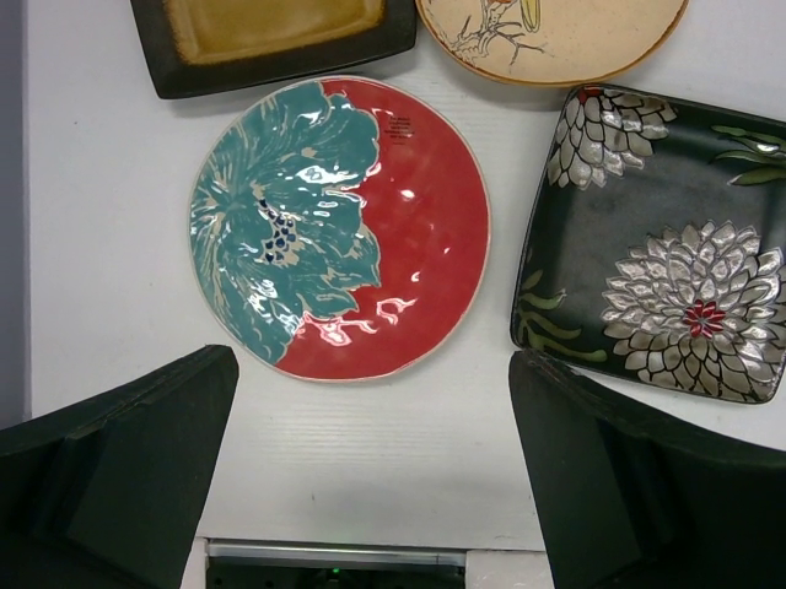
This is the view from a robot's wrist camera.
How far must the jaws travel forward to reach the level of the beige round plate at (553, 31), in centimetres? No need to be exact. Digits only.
28
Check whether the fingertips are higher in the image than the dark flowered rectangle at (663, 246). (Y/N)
N
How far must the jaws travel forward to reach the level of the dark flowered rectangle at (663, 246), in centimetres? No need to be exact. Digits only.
17
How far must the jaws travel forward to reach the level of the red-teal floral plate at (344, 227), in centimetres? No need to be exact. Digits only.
18
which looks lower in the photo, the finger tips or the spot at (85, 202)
the finger tips
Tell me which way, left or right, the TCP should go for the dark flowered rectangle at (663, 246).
right
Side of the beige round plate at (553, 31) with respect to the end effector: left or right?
right
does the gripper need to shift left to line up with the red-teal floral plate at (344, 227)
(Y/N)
Y
